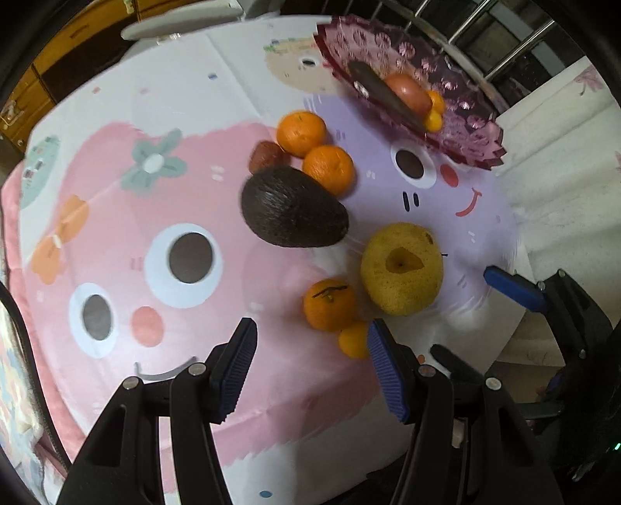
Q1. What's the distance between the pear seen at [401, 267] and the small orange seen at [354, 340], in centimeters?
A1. Taking depth into account, the pear seen at [401, 267] and the small orange seen at [354, 340] are 6.3cm apart.

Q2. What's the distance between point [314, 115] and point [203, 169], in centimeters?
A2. Taking depth into account, point [314, 115] and point [203, 169] are 10.9cm apart.

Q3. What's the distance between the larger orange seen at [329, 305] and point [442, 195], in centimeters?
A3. Taking depth into account, the larger orange seen at [329, 305] and point [442, 195] are 19.8cm apart.

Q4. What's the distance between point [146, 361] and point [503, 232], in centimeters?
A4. Taking depth into account, point [146, 361] and point [503, 232] are 45.8cm apart.

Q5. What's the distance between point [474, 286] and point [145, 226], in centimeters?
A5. Taking depth into account, point [474, 286] and point [145, 226] are 34.9cm apart.

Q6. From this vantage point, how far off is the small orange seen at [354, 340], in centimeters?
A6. Measured from the camera, the small orange seen at [354, 340] is 16.9cm away.

